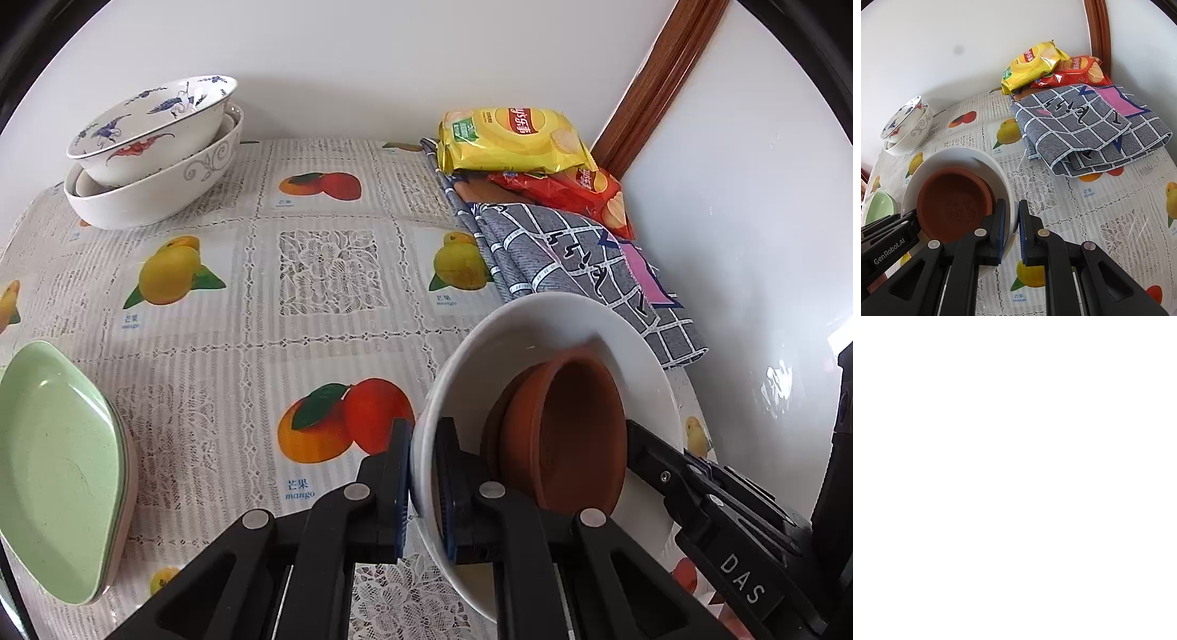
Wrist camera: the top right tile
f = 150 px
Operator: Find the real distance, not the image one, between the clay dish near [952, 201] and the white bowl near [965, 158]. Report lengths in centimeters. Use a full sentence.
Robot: In the real scene, the clay dish near [952, 201] and the white bowl near [965, 158] are separated by 4.1 centimeters, point to point.
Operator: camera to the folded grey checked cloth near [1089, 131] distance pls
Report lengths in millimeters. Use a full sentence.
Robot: Relative to the camera, the folded grey checked cloth near [1089, 131] sits at a depth of 219 millimeters.
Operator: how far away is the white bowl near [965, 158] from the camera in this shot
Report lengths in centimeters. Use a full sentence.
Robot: Along the camera's viewing axis, the white bowl near [965, 158] is 13.1 centimeters out.
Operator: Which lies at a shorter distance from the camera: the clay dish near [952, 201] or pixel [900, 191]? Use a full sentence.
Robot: Of the clay dish near [952, 201] and pixel [900, 191], the one in front from the camera's view is the clay dish near [952, 201].
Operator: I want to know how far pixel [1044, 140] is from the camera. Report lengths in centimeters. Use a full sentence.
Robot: The z-distance from the camera to pixel [1044, 140] is 18.8 centimeters.
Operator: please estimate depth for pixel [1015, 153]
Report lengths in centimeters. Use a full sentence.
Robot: Measured from the camera, pixel [1015, 153] is 26.5 centimeters away.
